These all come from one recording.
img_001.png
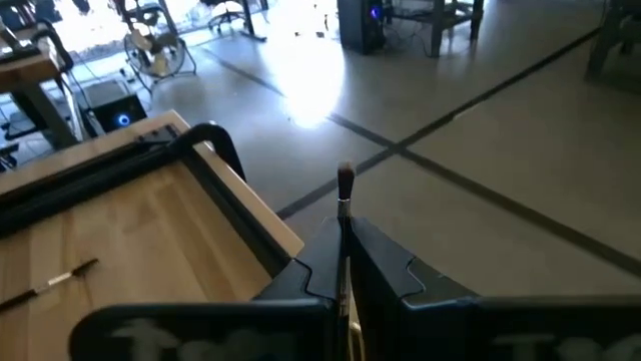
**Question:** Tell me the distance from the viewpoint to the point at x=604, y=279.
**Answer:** Estimated at 1.12 m.

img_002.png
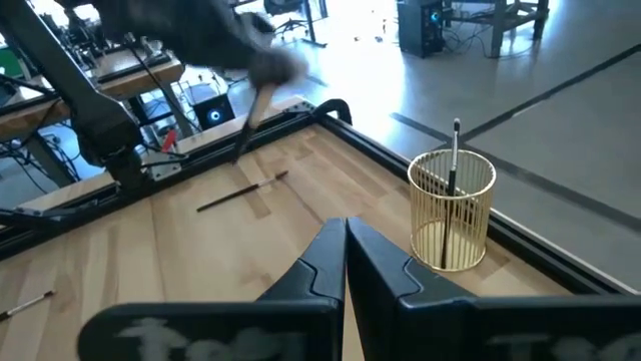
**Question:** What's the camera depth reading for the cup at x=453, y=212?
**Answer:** It's roughly 0.30 m from the lens.

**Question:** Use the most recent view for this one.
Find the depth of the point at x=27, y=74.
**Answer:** About 1.92 m.

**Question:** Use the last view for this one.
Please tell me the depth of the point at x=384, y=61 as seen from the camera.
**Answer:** Close to 3.35 m.

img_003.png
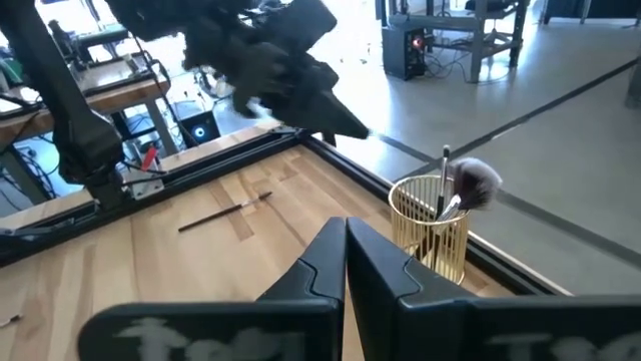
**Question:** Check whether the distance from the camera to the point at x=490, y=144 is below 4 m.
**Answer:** yes

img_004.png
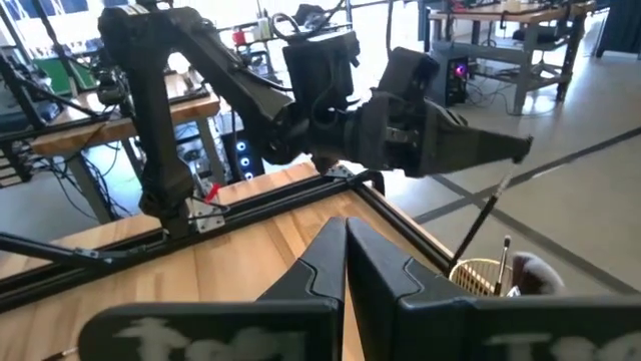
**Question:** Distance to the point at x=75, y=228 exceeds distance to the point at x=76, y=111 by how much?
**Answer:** Close to 0.52 m.

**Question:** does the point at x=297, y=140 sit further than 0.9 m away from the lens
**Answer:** no

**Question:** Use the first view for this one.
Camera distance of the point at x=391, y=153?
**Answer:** Close to 1.84 m.

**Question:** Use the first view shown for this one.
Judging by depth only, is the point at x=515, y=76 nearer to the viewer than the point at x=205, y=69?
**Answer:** yes

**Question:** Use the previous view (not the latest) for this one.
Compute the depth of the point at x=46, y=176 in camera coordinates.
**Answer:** I'd estimate 1.41 m.

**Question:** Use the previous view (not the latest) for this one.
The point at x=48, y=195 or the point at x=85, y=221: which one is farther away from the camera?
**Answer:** The point at x=48, y=195 is the farther one.

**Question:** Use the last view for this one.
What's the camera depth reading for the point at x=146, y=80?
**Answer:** 0.44 m.

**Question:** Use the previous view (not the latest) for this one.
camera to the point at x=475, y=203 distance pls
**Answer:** About 0.29 m.

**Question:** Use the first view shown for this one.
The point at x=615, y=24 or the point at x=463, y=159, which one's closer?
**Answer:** The point at x=463, y=159, by the look of it.

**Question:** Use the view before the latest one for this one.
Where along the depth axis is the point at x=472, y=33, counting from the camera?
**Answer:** Around 3.01 m.

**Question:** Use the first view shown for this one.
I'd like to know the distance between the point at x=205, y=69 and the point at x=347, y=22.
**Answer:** ~1.51 m

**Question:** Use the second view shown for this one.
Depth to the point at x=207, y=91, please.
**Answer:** 2.15 m or so.

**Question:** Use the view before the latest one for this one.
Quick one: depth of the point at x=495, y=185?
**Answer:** The camera is 0.28 m from the point at x=495, y=185.

